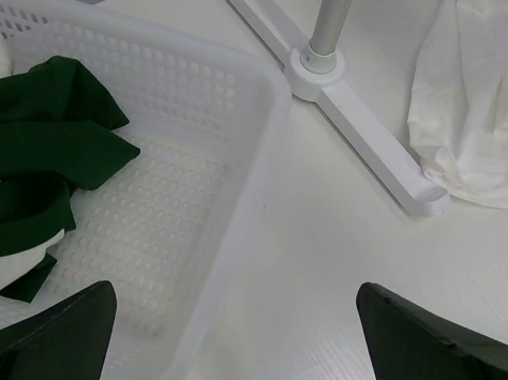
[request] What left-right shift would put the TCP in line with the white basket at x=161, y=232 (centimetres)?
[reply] 7.5 left
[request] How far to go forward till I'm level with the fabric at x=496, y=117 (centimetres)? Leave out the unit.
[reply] 28.6
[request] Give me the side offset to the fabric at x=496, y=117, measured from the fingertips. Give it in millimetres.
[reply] 254 right
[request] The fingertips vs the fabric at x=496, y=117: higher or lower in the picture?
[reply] lower
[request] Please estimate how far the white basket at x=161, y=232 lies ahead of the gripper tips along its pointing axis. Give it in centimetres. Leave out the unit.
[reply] 17.0
